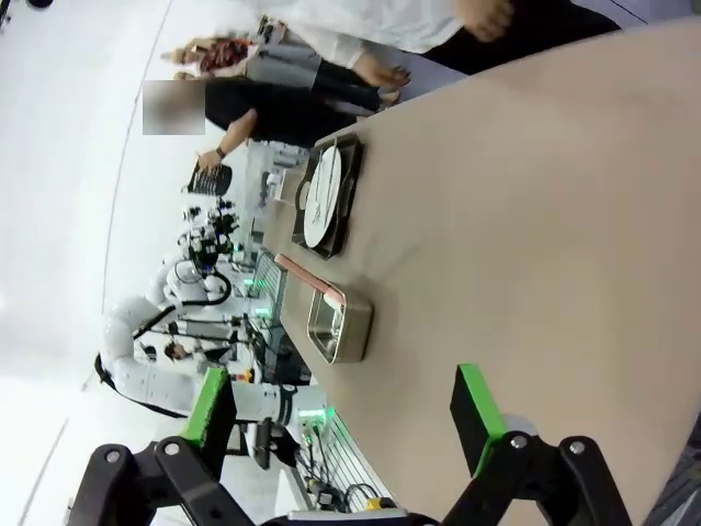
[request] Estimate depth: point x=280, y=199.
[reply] Somewhere near 90.2 inches.
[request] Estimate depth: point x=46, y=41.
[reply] Somewhere near 123.9 inches.
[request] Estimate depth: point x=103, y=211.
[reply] Somewhere near 151.7 inches.
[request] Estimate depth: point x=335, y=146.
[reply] Somewhere near 36.6 inches.
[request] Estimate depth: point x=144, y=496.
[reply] Somewhere near 3.3 inches.
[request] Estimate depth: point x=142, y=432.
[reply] Somewhere near 134.3 inches.
